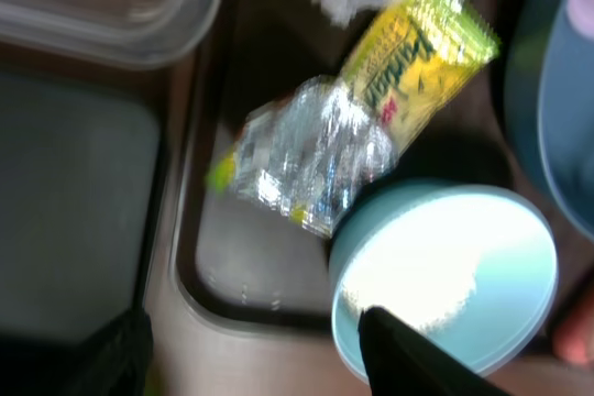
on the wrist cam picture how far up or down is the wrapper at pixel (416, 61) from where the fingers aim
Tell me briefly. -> Estimate: 55 millimeters up.
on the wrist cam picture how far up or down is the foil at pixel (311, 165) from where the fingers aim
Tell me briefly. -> Estimate: 7 millimeters up.
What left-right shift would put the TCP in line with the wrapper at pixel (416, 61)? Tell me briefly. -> Maybe 85 millimeters to the right.
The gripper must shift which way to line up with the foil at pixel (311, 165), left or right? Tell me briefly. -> Hmm, right.
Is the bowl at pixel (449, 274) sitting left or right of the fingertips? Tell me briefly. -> I'm going with right.
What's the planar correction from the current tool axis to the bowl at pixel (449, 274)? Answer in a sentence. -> It's 126 millimeters to the right and 71 millimeters down in the gripper's frame.
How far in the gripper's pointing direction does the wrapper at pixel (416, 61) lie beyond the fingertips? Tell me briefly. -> Approx. 125 millimeters.
